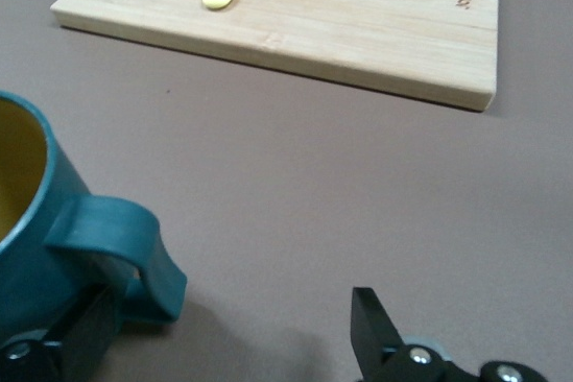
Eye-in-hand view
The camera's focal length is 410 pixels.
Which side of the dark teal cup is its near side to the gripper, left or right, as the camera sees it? Right
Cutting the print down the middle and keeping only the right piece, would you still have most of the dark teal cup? No
